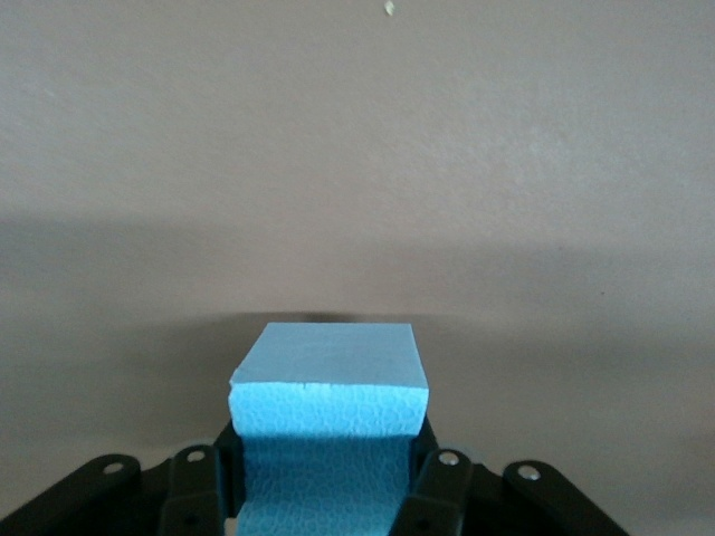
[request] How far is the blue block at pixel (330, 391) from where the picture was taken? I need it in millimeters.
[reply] around 120 millimeters
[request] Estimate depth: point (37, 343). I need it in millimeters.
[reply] around 193 millimeters
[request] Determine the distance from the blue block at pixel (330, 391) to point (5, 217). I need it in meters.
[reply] around 0.167 meters
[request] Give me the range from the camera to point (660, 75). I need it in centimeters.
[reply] around 22.4 centimeters
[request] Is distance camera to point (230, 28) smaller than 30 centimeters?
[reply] yes
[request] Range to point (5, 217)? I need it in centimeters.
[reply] around 18.4 centimeters
